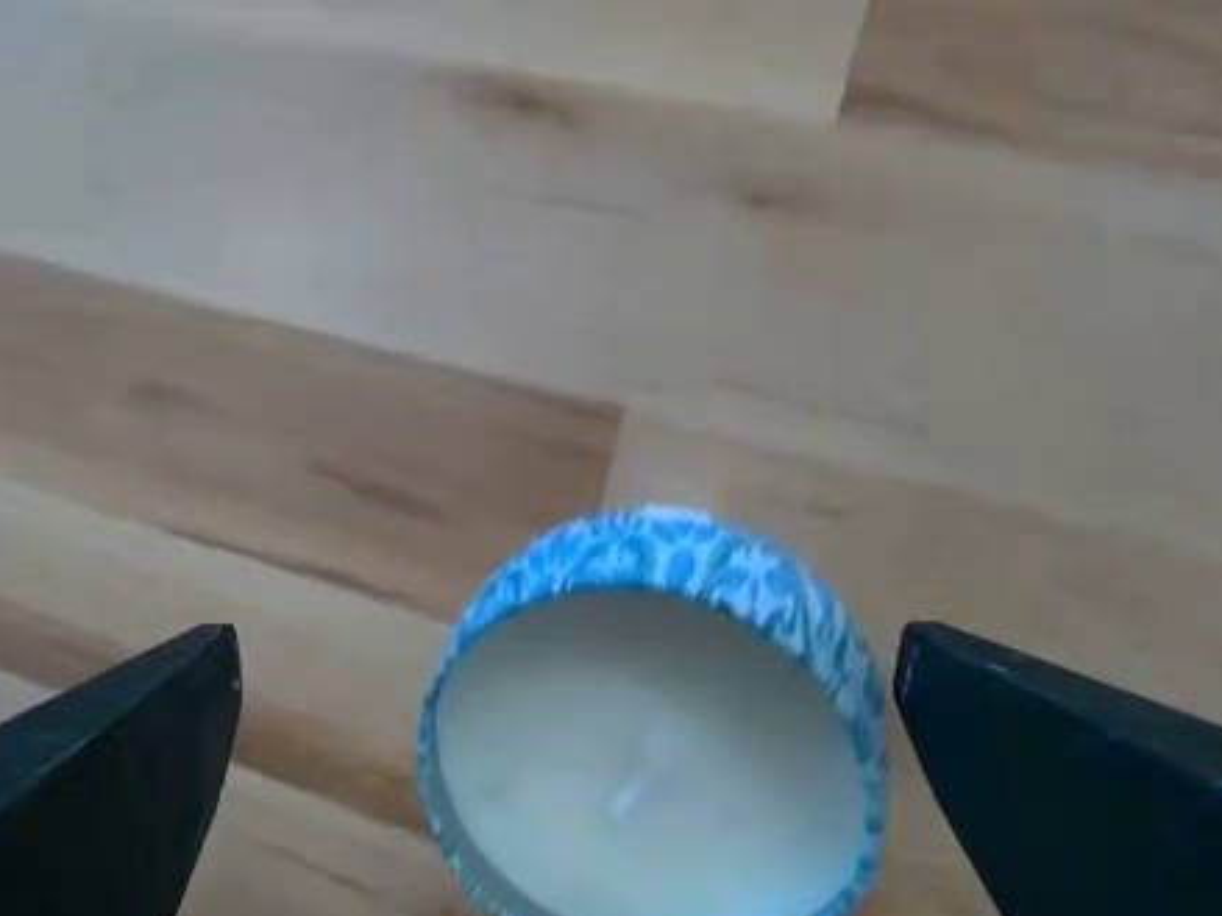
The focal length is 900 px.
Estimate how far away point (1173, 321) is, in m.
0.115
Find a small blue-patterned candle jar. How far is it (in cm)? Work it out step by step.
Position in the image: (652, 750)
Edges: (416, 751), (883, 751)
Apparent size = 883 − 416 = 467 px
Actual size ≈ 5.6 cm
Depth = focal length × actual size / apparent size = 900 × 5.6 / 467 = 10.8 cm
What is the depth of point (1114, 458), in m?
0.121
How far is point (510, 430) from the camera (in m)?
0.146
